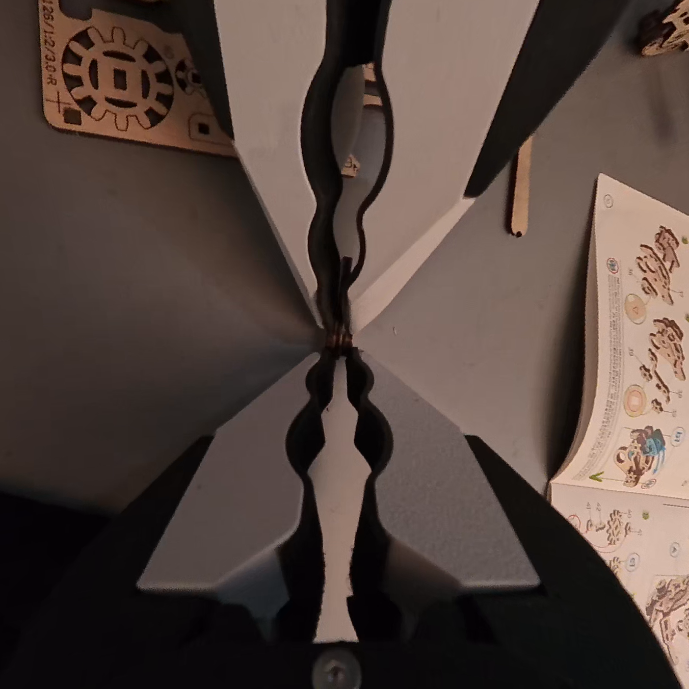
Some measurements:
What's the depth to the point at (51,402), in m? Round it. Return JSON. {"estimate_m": 0.13}
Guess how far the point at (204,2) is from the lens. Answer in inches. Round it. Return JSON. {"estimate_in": 4}
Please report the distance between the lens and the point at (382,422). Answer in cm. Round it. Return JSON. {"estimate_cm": 10}
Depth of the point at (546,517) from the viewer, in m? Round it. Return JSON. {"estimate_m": 0.07}
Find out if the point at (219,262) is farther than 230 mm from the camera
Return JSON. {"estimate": false}
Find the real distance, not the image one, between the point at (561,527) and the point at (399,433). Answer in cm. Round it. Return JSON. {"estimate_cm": 4}
